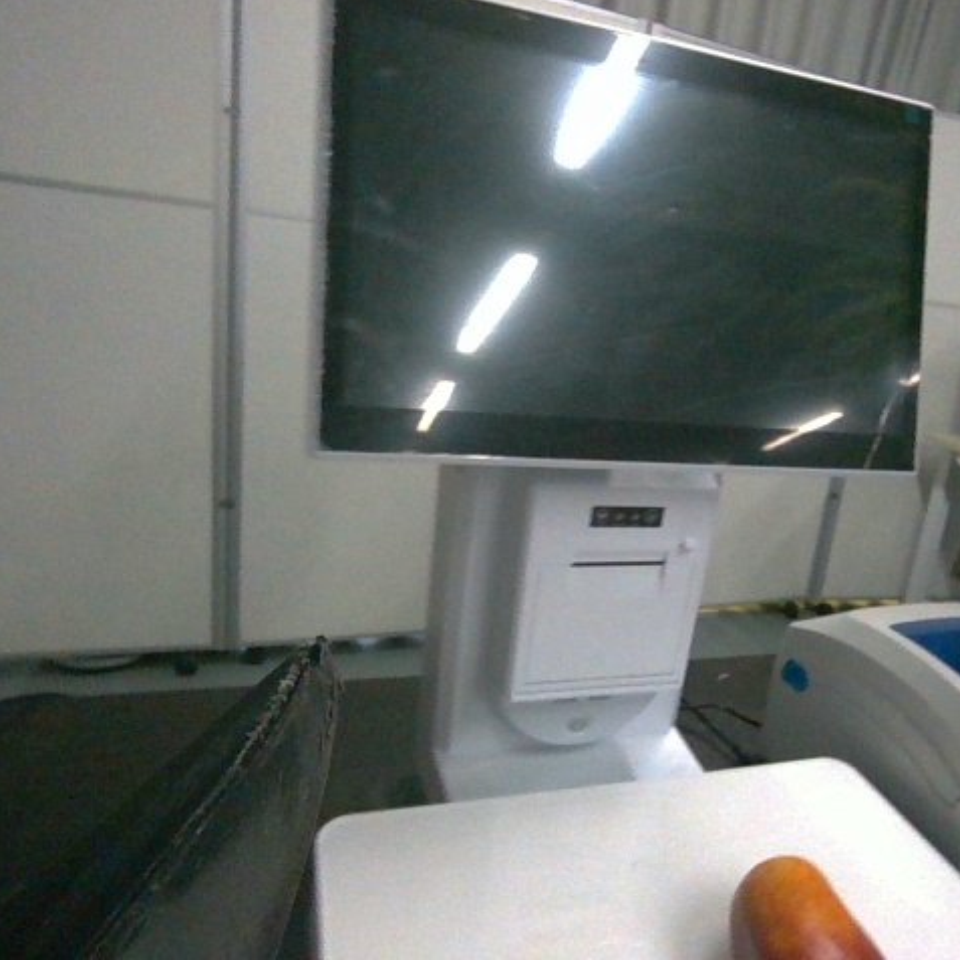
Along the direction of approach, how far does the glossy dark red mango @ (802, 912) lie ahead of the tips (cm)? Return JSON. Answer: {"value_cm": 13.0}
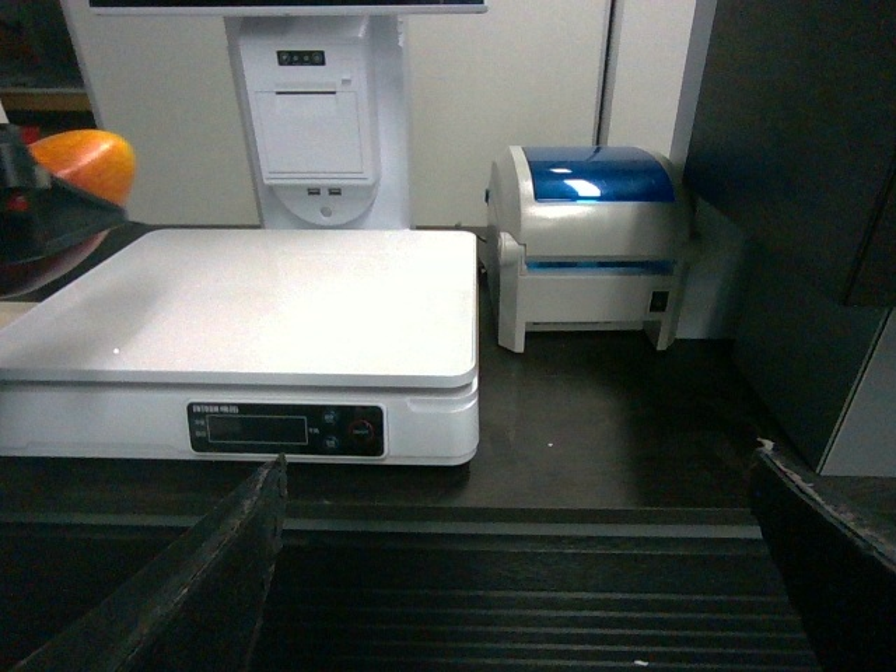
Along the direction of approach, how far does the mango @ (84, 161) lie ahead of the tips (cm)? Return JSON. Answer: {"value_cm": 24.7}
